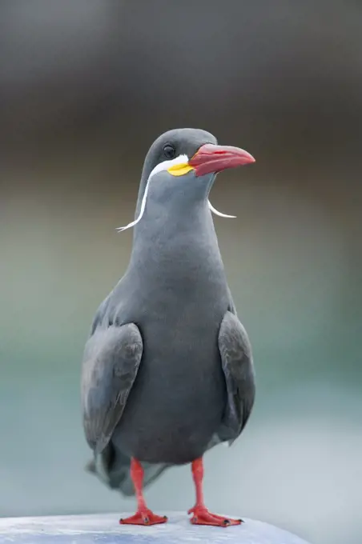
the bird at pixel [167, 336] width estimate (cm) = 10.1
